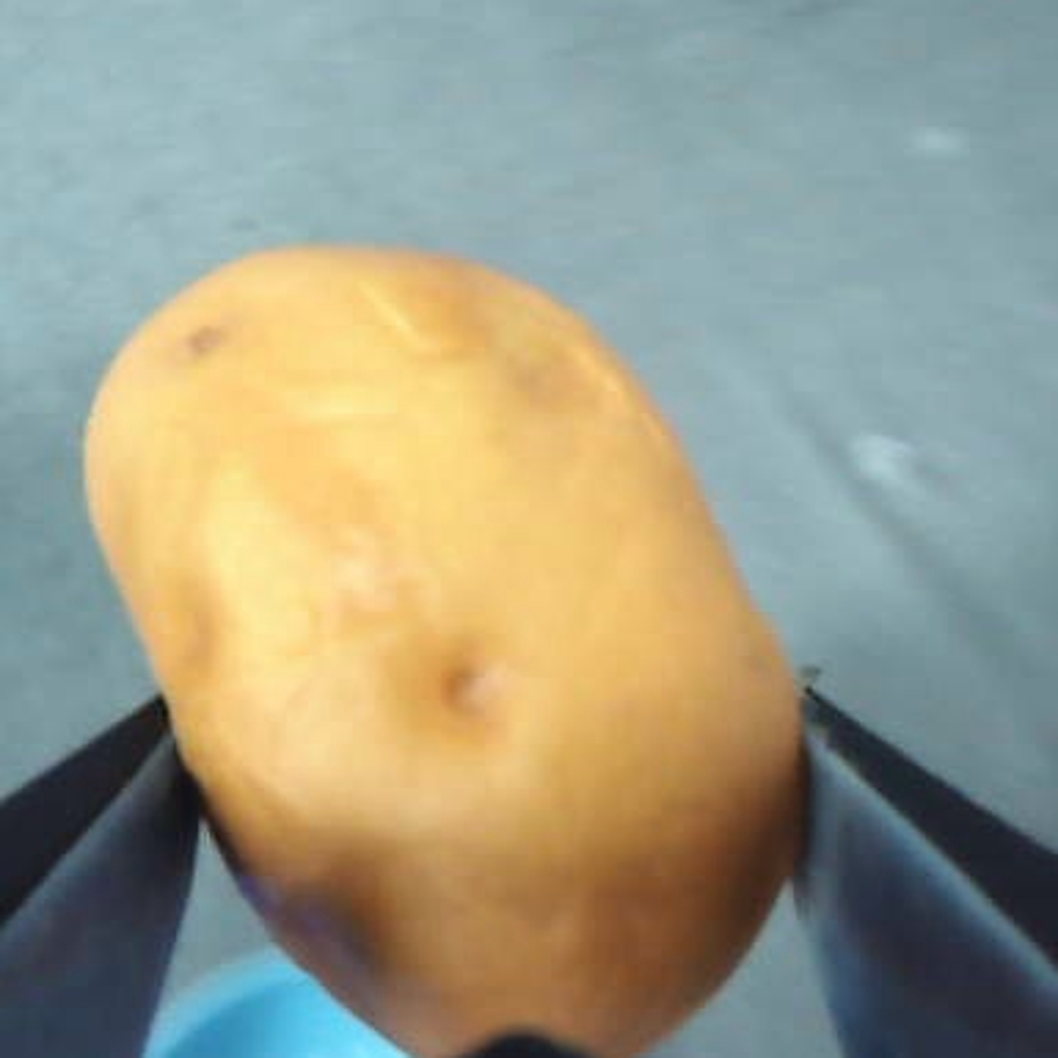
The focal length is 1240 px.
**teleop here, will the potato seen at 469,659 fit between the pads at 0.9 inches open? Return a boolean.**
false

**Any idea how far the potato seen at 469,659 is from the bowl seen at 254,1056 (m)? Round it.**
~0.30 meters

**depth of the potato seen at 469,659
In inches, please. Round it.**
~4 inches

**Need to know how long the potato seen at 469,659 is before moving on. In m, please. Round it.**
~0.08 meters

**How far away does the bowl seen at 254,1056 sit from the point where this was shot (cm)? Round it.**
~34 centimeters

